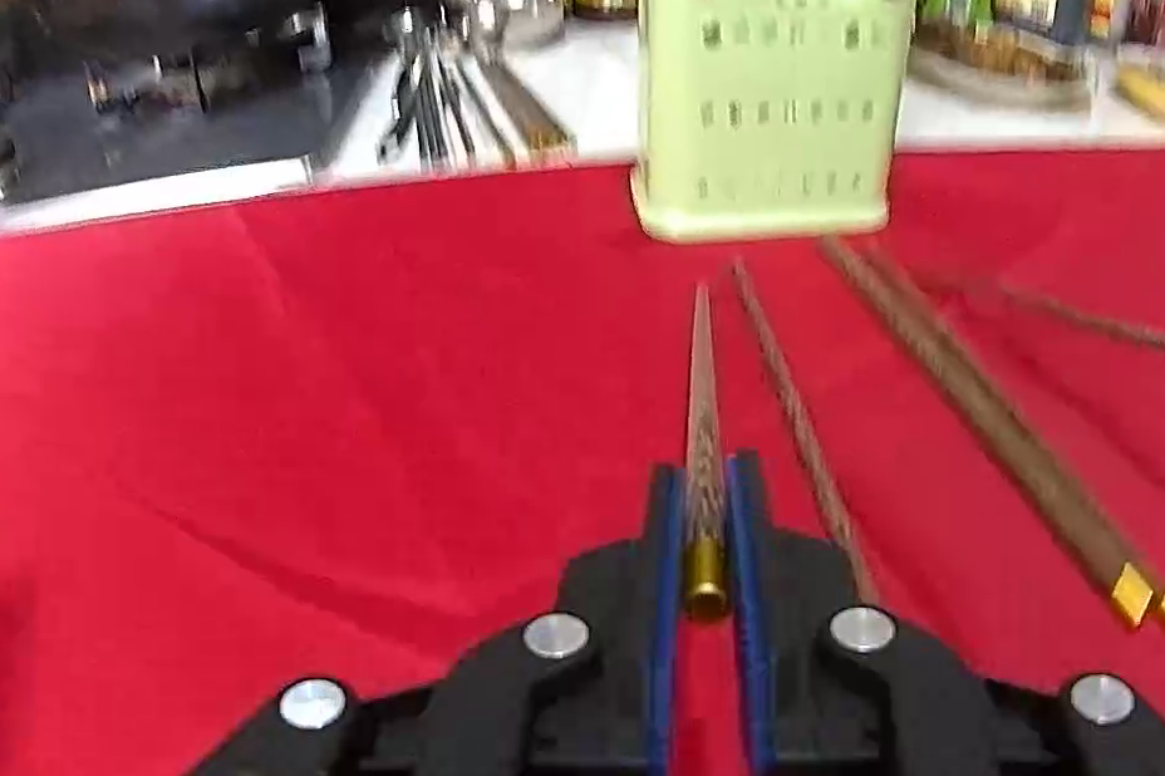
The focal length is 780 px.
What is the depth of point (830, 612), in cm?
8.5
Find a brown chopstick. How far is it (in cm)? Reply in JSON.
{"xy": [834, 509], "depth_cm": 25.1}
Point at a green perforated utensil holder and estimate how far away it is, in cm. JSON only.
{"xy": [771, 78], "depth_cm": 37.2}
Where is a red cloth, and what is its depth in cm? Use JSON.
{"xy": [192, 458], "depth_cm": 25.1}
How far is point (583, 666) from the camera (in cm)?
7.4
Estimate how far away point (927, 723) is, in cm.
6.3
